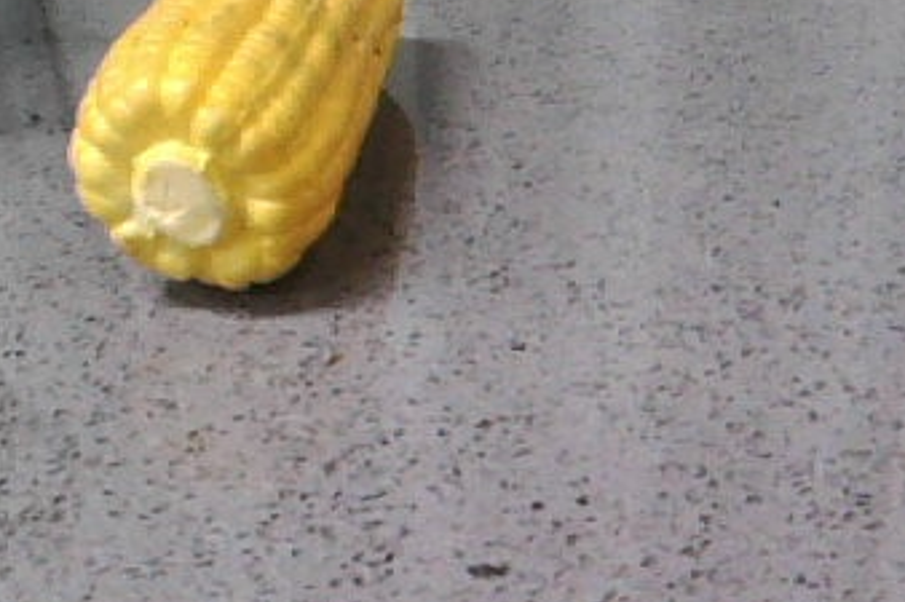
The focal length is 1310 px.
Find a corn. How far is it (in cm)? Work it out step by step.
Position in the image: (228, 111)
Endpoints: (122, 36), (364, 130)
Size in pixels = √((364 − 122)² + (130 − 36)²) = 260 px
Actual size ≈ 5.1 cm
Distance from the camera = focal length × actual size / size in pixels = 1310 × 5.1 / 260 = 25.7 cm
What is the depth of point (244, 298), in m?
0.270
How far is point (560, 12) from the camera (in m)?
0.414
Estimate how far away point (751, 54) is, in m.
0.387
